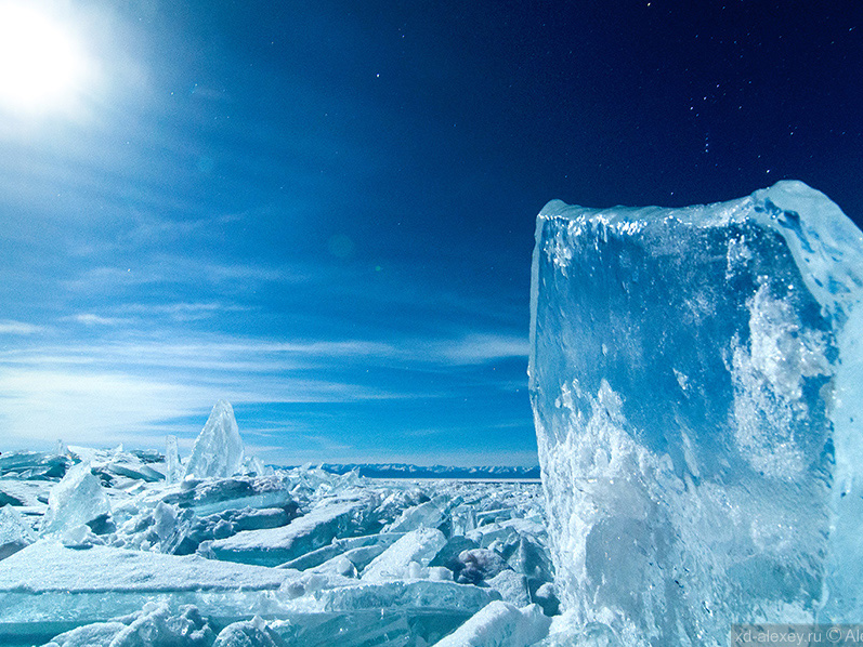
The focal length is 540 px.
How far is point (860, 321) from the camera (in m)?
1.395
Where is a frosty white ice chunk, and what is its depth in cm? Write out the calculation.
Location: (288, 536)
Edge pixels: (218, 558), (361, 511)
Size in the image = √((361 − 218)² + (558 − 511)²) = 151 px
Actual size ≈ 82.0 cm
Depth = focal length × actual size ÷ size in the image = 540 × 82.0 ÷ 151 = 293.2 cm
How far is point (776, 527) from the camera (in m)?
1.487
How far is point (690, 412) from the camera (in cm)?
164.5
